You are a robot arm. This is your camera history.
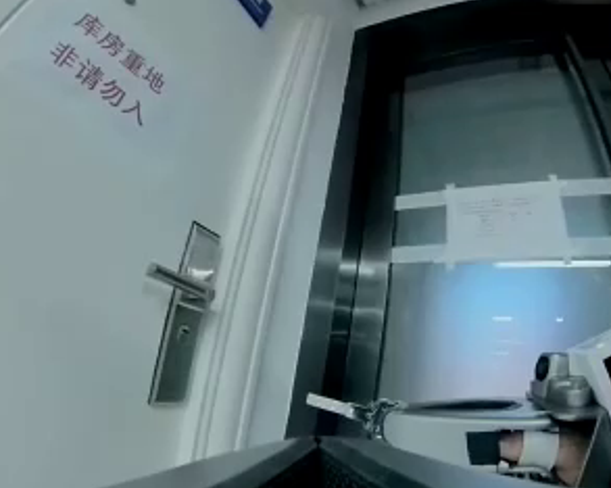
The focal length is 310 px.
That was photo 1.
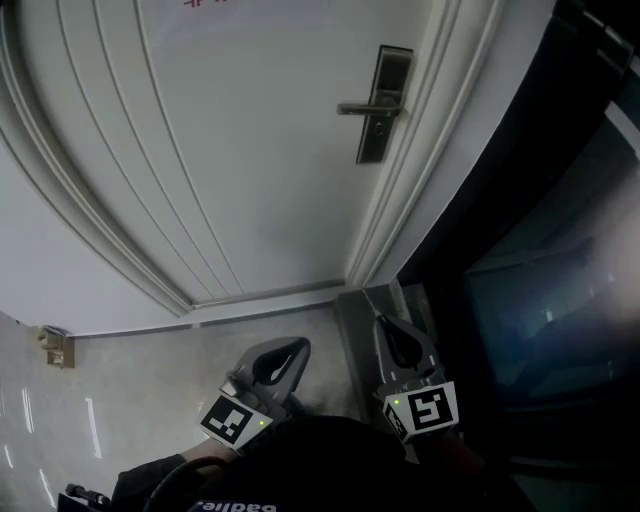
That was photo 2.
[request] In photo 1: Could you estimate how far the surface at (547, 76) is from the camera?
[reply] 911 millimetres
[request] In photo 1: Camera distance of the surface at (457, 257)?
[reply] 819 millimetres
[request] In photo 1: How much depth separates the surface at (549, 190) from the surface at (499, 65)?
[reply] 278 millimetres
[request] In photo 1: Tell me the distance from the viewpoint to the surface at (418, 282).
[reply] 850 millimetres
